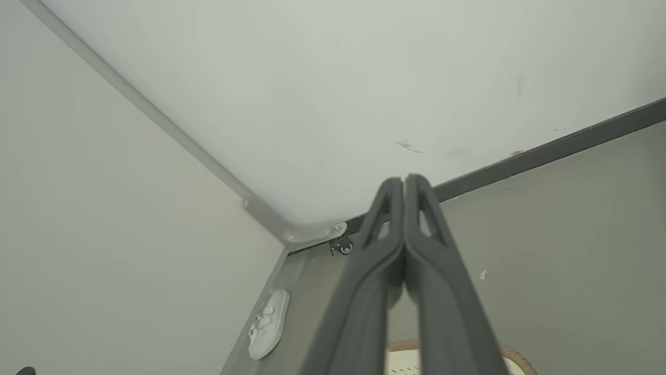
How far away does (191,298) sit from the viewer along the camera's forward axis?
0.858m

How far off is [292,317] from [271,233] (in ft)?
0.703

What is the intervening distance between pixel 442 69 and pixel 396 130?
161mm

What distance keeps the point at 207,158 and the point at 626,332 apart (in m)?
0.874

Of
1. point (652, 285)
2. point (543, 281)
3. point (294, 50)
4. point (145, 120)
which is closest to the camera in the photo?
point (652, 285)

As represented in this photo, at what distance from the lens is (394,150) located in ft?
2.676

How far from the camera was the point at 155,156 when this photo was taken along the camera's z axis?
89.7cm

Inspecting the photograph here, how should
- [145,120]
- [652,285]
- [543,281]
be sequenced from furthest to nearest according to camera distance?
[145,120] → [543,281] → [652,285]

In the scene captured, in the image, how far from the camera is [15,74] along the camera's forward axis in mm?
753

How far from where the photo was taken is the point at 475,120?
27.94 inches

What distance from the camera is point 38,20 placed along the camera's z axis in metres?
0.803

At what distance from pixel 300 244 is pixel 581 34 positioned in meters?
0.757

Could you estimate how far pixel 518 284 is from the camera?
0.601 metres

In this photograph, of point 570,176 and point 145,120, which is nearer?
point 570,176

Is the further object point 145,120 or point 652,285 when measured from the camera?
point 145,120

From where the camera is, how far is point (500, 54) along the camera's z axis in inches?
24.09

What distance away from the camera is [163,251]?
33.32 inches

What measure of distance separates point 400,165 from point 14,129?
696 mm

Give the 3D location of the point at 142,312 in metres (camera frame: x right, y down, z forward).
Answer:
(-0.350, 0.231, 0.786)

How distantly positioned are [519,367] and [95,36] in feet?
3.027

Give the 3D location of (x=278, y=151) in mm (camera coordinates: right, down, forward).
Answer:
(-120, -81, 911)

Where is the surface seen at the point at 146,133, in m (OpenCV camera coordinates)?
(-0.395, -0.115, 0.896)

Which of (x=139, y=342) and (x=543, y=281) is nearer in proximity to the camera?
(x=543, y=281)
